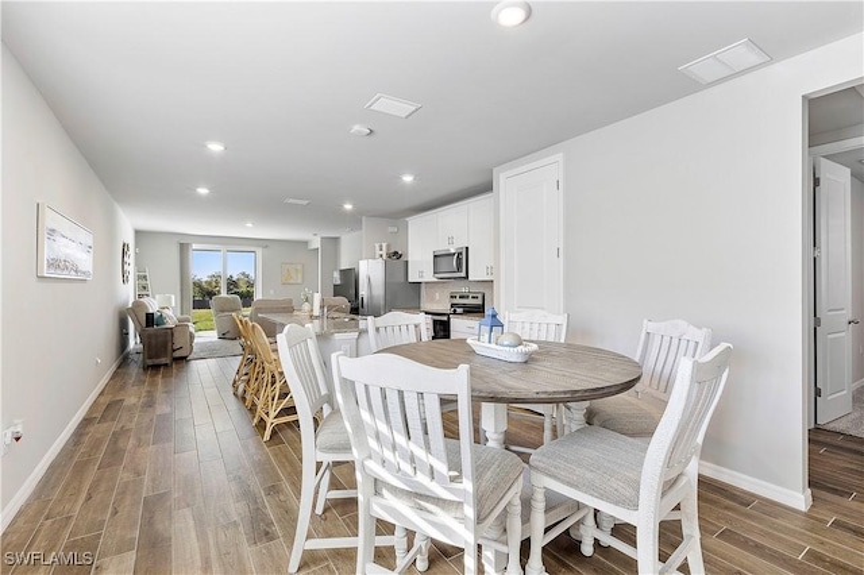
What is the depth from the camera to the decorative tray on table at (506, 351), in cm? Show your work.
Opposite edges: (468, 345), (538, 348)
Physical size parallel to the image plane ≈ 33.0 cm
Apparent size = √((538 − 468)² + (348 − 345)²) = 70 px
Focal length ≈ 400 px
Depth = focal length × physical size ÷ apparent size = 400 × 33.0 ÷ 70 = 188.6 cm
